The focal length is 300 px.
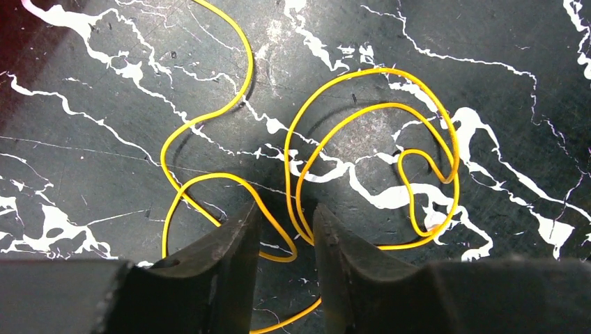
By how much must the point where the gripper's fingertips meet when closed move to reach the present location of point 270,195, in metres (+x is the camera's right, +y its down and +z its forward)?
(-0.008, -0.005, 0.001)

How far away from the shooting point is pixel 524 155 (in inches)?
5.76

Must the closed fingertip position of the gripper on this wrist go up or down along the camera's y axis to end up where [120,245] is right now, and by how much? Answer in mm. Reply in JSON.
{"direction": "down", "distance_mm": 22}

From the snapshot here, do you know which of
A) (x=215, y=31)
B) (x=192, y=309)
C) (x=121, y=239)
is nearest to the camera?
(x=192, y=309)

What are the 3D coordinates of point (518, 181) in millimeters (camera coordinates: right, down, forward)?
(115, 6, 149)

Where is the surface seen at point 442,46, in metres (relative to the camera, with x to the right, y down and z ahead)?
(0.069, -0.056, 0.136)

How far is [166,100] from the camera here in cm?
14.0

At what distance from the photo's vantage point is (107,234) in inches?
6.09

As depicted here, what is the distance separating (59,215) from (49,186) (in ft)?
0.051

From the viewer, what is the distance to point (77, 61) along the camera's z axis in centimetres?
13.6

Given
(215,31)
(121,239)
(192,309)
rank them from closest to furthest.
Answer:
(192,309), (215,31), (121,239)

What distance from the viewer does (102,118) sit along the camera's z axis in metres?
0.142

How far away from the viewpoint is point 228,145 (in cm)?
14.5

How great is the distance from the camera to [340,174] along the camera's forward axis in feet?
0.486

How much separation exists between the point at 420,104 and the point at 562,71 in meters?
0.067

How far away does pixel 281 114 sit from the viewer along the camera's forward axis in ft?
0.466

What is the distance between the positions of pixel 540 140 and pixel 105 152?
0.212 metres

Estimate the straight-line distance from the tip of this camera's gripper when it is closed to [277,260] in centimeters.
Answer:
3.2

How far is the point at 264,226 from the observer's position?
154 mm

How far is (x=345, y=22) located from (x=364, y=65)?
21 millimetres

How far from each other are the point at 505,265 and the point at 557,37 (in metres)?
0.157

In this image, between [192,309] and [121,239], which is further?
[121,239]

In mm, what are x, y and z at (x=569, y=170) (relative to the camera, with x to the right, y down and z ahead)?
(139, 1, 148)

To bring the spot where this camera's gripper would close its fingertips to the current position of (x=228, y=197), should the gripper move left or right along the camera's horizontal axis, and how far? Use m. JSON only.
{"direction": "left", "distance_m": 0.028}

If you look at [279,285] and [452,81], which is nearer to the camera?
[452,81]

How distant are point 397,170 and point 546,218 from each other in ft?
0.274
